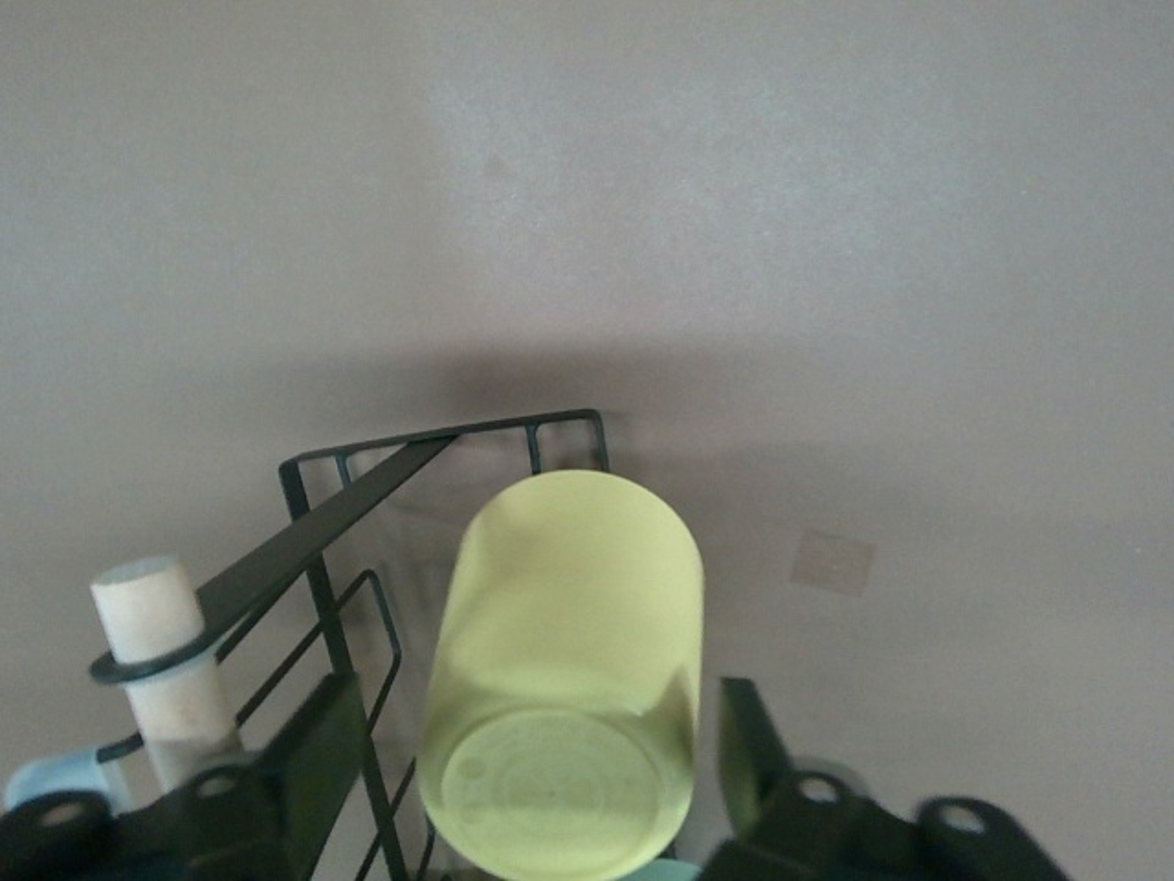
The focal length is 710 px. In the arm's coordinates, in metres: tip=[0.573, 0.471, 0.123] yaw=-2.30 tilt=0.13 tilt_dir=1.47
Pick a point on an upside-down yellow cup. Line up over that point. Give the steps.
Upside-down yellow cup: at (565, 645)
Going straight down, the gripper lands at: (544, 701)
Offset right in the image ~ 0.007 m
Offset up in the image ~ 0.022 m
Image right, in the arm's axes = (cos(yaw), sin(yaw)) = (cos(-2.30), sin(-2.30)) = (-0.666, -0.746)
Image up, in the arm's axes = (-sin(yaw), cos(yaw)) = (0.746, -0.666)
Move = offset right * image right + offset up * image up = 0.007 * (-0.666, -0.746) + 0.022 * (0.746, -0.666) = (0.012, -0.020) m
Goal = tip + move = (0.573, 0.471) + (0.012, -0.020) = (0.585, 0.451) m
Length of the move = sqrt(0.012**2 + (-0.020)**2) = 0.023 m
Lined up before moving (within 0.02 m)? 0.023 >= 0.02, so no
